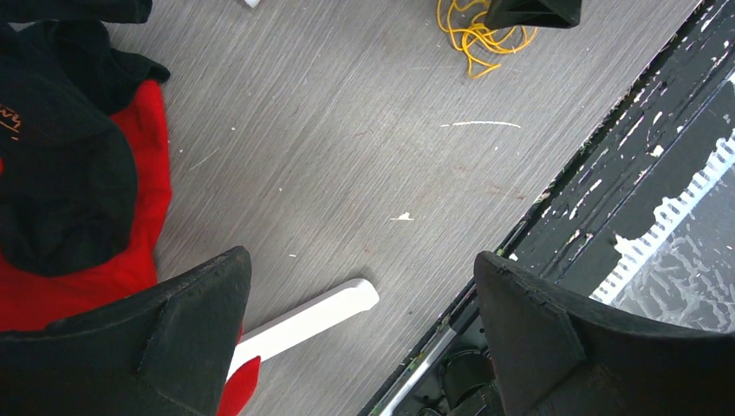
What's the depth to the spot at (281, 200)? 378 millimetres
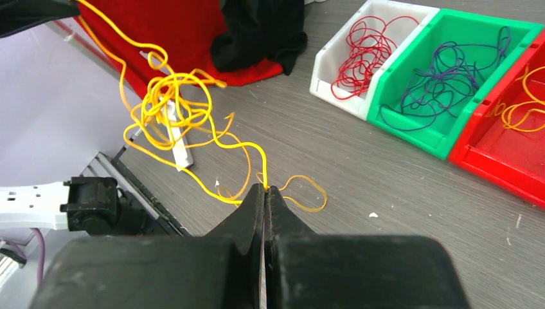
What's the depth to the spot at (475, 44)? 378 millimetres
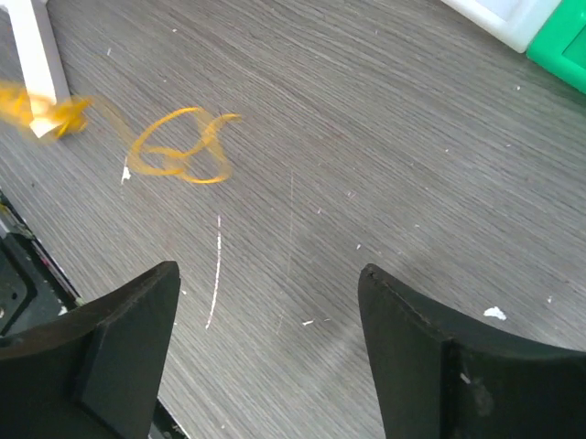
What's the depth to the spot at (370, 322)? 133 millimetres
